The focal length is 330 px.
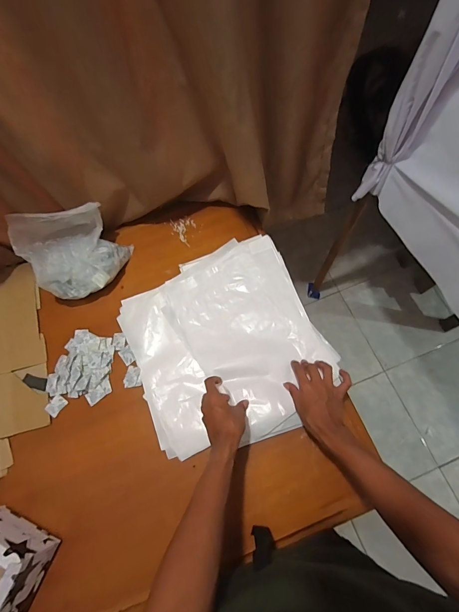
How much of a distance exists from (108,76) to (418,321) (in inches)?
61.36

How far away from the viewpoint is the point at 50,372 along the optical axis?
74.2 centimetres

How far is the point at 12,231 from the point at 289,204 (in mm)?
667

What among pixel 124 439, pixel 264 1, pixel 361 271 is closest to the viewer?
pixel 264 1

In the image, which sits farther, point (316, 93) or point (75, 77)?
point (316, 93)

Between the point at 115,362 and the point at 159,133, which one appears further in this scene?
the point at 115,362

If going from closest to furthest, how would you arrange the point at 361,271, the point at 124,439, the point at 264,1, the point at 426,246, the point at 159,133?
the point at 264,1 → the point at 159,133 → the point at 124,439 → the point at 426,246 → the point at 361,271

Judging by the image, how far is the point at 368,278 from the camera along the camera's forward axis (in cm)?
159.3

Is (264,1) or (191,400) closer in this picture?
(264,1)

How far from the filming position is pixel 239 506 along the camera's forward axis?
624 mm

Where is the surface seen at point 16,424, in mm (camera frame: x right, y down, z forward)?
(-455, 253, 705)

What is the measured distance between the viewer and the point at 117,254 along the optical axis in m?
0.78

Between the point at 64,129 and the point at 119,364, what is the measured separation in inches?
18.19

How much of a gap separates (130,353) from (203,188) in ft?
1.46

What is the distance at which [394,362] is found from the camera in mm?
1517

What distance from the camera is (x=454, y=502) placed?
1.27 metres

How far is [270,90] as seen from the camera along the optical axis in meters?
0.58

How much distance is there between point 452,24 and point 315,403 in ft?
2.01

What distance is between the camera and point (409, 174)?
0.72 metres

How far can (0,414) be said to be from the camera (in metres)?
0.71

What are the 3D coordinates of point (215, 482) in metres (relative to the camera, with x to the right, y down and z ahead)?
(-0.019, 0.249, 0.465)

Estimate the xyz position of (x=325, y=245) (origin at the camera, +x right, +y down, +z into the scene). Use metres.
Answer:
(0.508, -0.321, 1.746)

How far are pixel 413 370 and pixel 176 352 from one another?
1.17 metres
